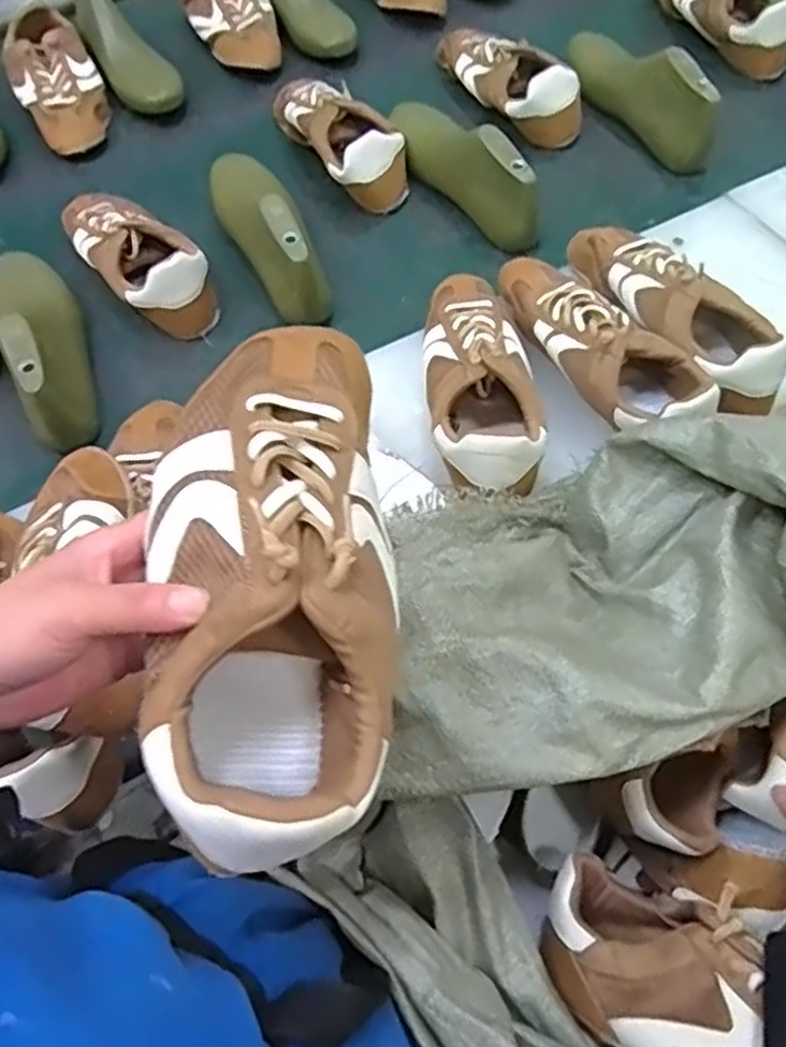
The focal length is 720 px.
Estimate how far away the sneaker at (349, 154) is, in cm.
87.9
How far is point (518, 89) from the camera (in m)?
0.897
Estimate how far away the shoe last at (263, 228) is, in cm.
79.2
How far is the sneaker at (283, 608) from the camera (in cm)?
31.4
